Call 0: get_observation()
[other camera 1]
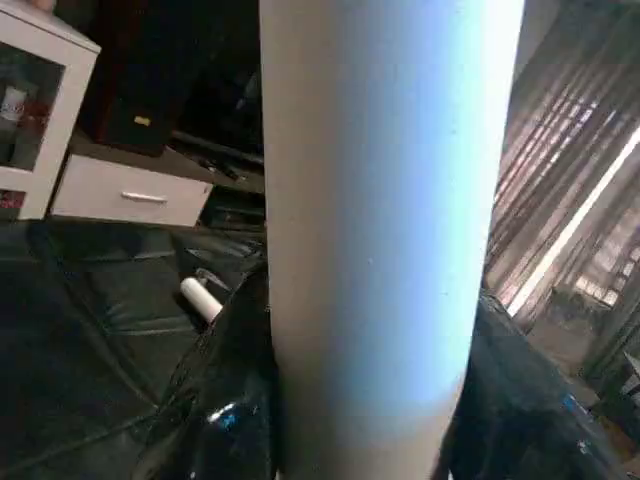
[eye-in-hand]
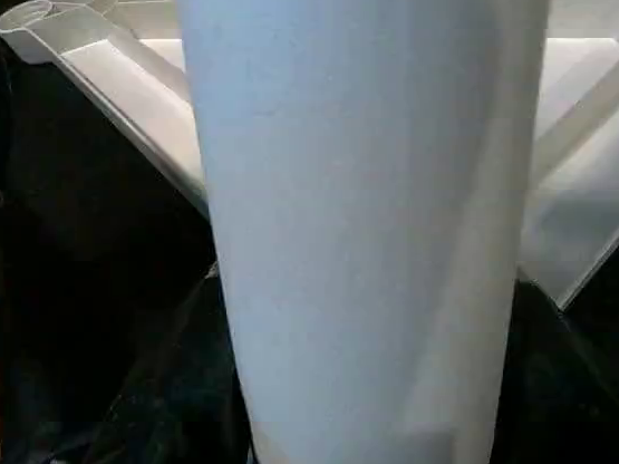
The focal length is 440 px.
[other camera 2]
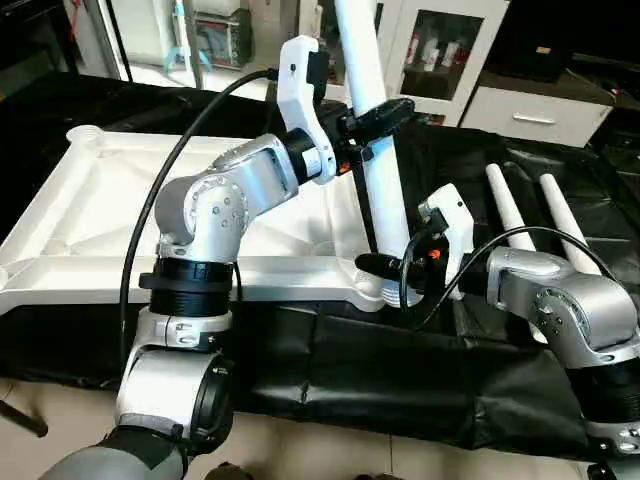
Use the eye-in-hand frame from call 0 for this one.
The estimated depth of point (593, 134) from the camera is 216 millimeters.
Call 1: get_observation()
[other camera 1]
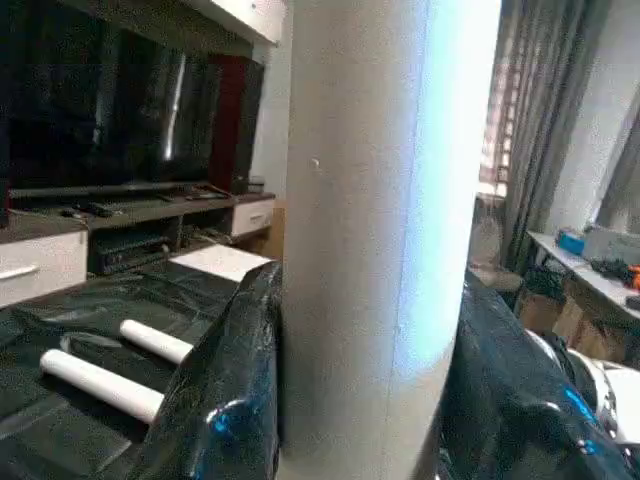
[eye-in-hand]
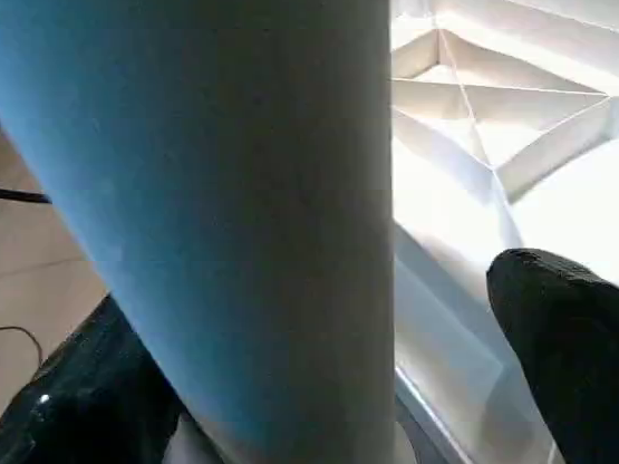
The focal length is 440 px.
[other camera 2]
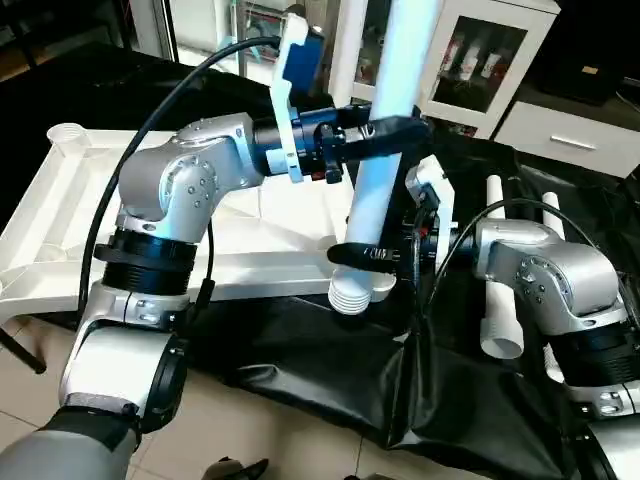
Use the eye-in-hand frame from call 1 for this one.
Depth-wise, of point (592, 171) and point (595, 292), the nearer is point (595, 292).
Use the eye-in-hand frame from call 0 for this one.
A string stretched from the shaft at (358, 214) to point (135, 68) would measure 371 millimeters.
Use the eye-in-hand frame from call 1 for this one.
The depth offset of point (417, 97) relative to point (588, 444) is 318 millimeters.
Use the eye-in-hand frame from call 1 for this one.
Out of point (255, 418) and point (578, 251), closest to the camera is point (255, 418).
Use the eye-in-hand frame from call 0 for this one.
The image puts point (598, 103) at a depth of 219 millimeters.
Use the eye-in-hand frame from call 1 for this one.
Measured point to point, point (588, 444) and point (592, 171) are 312 millimeters apart.
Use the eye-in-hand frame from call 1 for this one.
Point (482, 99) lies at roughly 364 millimeters from the camera.
